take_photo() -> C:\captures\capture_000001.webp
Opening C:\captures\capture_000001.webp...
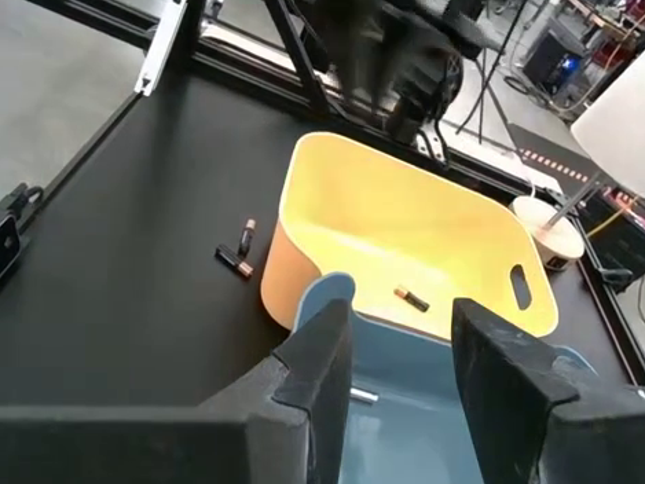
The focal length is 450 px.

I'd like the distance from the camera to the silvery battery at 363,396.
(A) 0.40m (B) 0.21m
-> A
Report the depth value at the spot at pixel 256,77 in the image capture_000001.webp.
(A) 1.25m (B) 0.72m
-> B
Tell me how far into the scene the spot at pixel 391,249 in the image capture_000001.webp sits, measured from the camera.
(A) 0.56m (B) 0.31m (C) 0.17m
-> A
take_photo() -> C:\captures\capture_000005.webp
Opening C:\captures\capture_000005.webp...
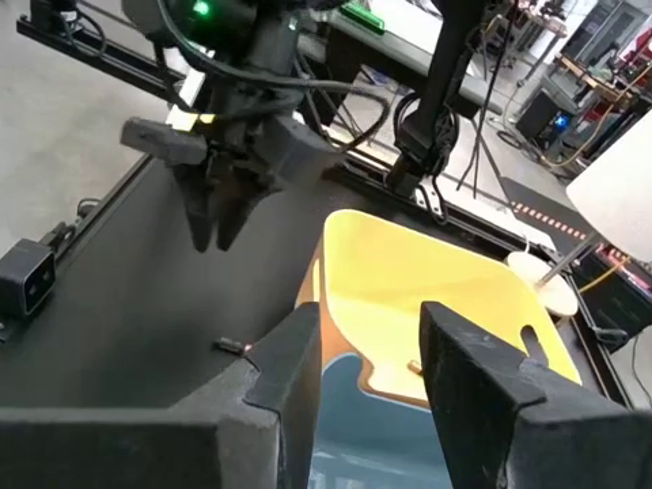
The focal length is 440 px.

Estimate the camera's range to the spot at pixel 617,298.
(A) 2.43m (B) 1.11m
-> A
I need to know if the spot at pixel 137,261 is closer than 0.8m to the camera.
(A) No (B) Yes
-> B
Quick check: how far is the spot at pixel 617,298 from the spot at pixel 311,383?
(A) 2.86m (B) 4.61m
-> A
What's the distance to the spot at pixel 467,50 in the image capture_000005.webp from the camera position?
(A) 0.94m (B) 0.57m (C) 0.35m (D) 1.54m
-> B
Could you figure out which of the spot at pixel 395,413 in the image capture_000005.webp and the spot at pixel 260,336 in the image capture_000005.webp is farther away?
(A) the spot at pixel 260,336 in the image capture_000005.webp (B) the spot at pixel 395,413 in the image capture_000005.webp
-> A
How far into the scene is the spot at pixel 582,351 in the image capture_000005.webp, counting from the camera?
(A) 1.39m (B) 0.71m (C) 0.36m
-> B
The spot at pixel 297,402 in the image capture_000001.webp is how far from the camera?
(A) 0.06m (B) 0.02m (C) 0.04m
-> A
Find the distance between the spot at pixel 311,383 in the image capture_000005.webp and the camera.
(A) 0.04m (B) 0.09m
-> B
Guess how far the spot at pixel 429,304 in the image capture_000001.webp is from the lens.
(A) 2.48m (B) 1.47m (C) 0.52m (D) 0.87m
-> C
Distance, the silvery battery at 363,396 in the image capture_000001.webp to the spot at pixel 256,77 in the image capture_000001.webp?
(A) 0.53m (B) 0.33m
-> A
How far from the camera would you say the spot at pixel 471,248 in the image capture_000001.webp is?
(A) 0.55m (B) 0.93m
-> A
